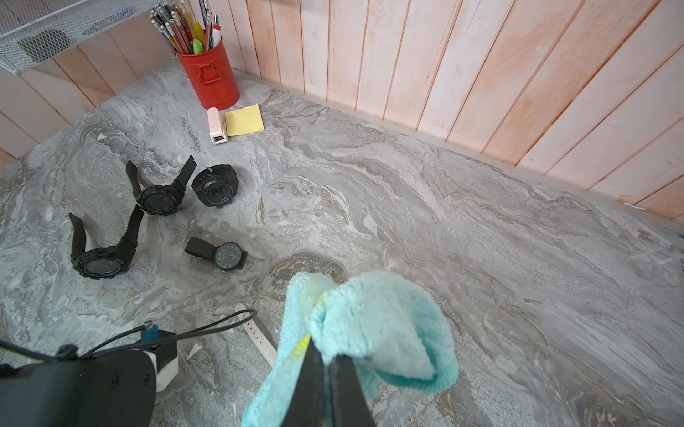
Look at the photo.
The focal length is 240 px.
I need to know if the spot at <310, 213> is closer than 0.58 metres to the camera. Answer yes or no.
yes
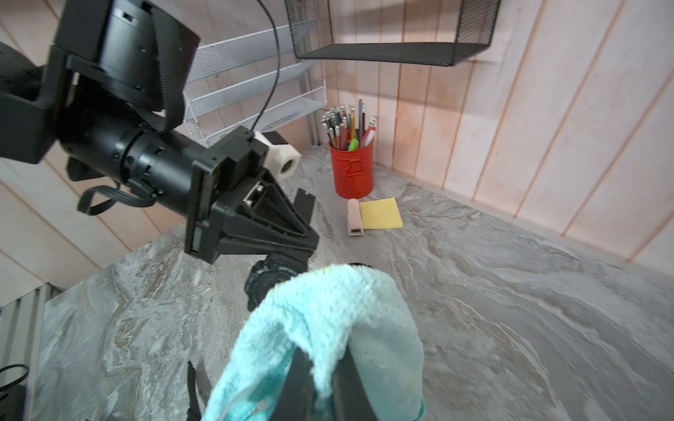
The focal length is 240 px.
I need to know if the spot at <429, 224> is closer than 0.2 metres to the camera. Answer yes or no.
no
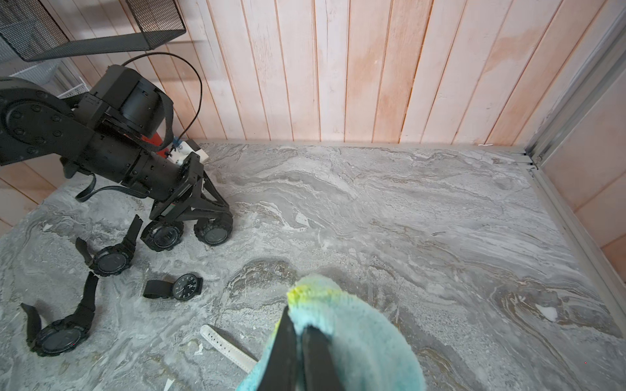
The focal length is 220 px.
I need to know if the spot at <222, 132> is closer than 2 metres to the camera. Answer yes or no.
yes
